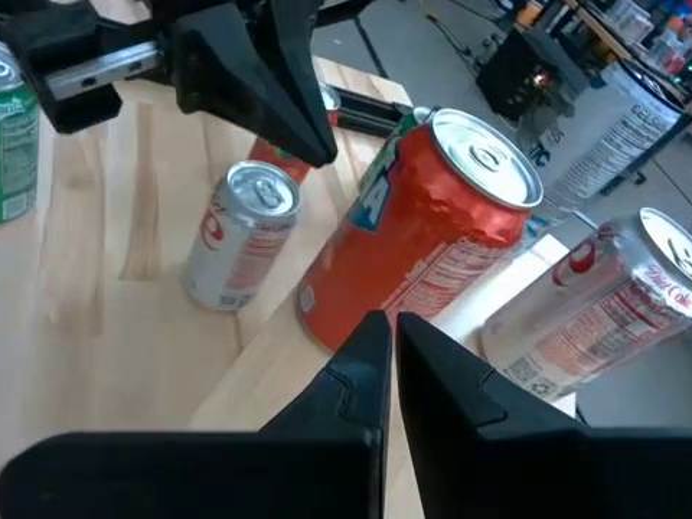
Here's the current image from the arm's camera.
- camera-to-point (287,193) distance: 34.5 centimeters
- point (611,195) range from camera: 341.5 centimeters
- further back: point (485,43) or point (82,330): point (485,43)
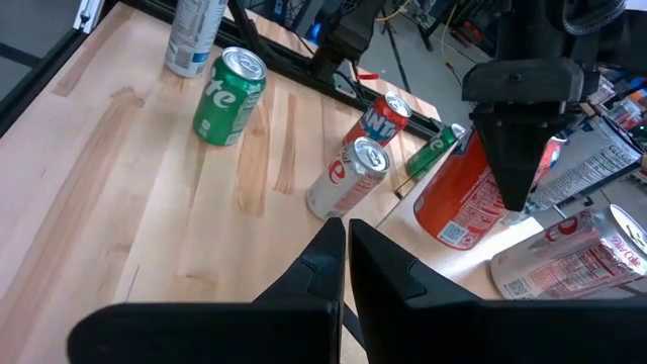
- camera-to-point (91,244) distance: 30.4 centimeters
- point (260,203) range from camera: 43.0 centimeters
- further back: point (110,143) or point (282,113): point (282,113)
